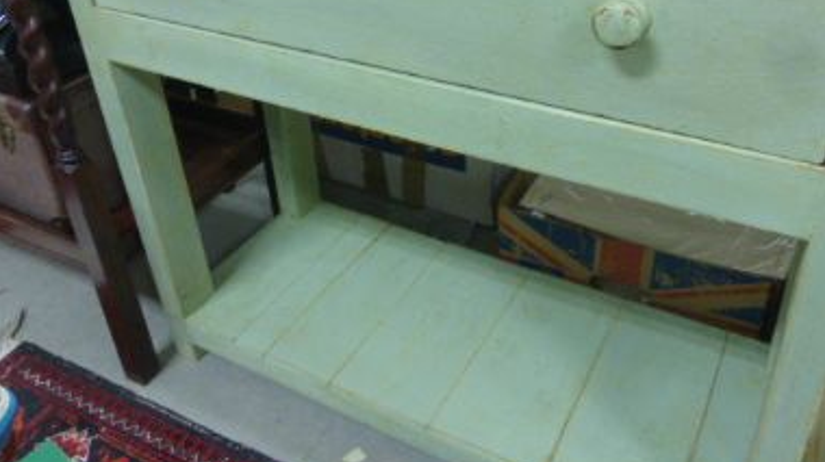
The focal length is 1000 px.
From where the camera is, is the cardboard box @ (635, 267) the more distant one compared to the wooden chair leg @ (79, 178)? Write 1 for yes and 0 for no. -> 1
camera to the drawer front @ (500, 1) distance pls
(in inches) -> 37.1 inches.
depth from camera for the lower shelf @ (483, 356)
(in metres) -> 1.379 metres.
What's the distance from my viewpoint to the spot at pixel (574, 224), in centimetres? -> 152.3 centimetres.
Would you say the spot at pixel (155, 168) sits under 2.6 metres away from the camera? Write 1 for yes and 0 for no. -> 1
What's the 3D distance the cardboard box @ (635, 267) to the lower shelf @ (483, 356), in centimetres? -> 29.4 centimetres.
